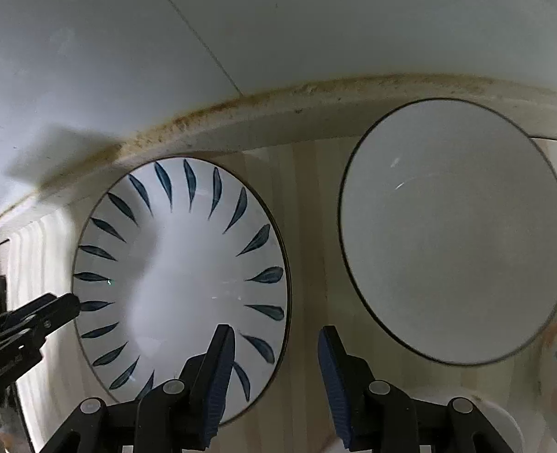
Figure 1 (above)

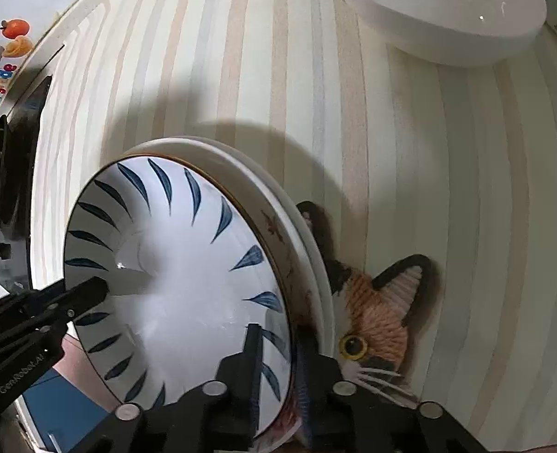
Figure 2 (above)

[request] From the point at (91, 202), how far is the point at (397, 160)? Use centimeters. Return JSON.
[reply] {"estimate_cm": 18.7}
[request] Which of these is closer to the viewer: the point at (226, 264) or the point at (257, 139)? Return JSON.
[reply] {"estimate": "point at (226, 264)"}
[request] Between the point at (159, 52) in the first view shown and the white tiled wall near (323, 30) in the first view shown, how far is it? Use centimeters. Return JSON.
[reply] {"estimate_cm": 8.9}
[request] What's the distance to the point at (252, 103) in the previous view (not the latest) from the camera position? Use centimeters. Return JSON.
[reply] {"estimate_cm": 17.5}
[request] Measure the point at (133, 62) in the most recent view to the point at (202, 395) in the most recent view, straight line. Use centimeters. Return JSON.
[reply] {"estimate_cm": 29.7}
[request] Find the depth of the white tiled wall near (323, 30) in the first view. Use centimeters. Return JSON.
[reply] {"estimate_cm": 12.8}
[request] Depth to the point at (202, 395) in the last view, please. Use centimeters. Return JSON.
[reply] {"estimate_cm": 6.8}
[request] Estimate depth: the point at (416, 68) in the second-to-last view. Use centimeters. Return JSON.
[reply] {"estimate_cm": 14.7}
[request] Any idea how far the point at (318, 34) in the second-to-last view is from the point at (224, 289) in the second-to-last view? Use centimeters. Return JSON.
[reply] {"estimate_cm": 16.9}
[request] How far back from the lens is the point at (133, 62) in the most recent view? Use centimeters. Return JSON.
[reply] {"estimate_cm": 23.0}
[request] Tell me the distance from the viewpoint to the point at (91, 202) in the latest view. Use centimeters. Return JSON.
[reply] {"estimate_cm": 15.9}
